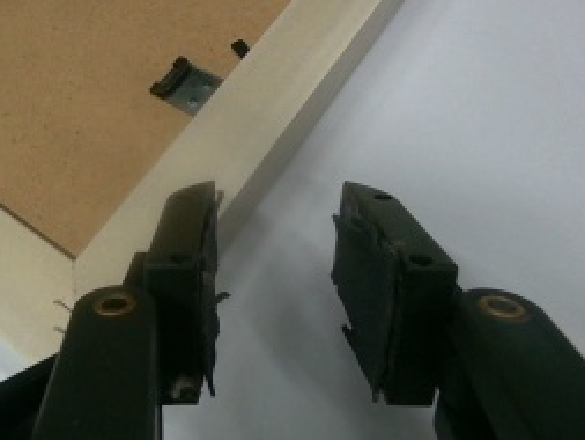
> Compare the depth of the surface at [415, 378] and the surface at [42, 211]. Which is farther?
The surface at [42, 211].
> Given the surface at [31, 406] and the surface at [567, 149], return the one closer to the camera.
The surface at [31, 406].
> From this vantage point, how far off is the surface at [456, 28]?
0.165 m.
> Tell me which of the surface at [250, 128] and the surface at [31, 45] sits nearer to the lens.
The surface at [250, 128].
